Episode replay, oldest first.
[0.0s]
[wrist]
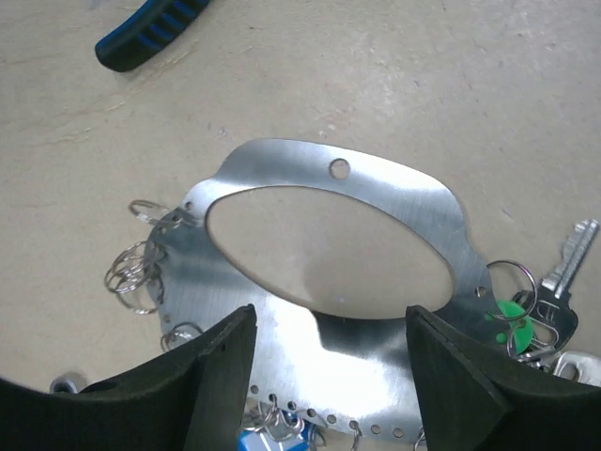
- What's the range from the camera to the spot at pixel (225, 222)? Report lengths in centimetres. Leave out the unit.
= 19.4
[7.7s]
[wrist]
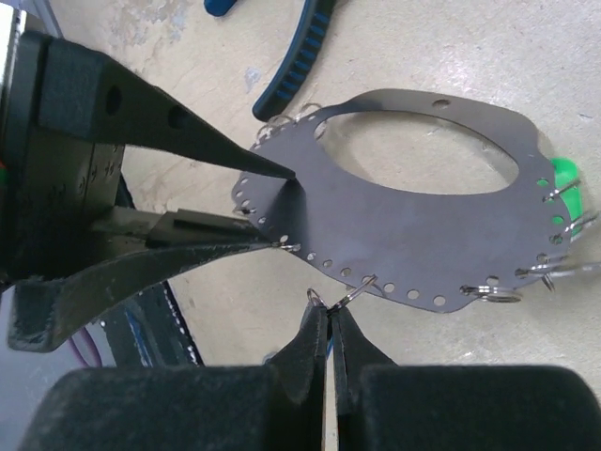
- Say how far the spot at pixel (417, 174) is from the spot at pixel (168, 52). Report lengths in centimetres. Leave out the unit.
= 26.2
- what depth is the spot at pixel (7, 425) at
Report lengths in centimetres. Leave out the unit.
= 60.3
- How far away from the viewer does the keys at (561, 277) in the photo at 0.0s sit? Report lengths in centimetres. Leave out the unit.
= 14.6
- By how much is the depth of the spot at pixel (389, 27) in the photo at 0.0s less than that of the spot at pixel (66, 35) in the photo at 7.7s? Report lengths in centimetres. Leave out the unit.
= 32.8
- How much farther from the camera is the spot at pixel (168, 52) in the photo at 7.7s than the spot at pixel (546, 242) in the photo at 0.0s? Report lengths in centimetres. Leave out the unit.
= 22.1
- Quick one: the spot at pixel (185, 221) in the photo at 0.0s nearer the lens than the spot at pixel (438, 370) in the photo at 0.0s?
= No
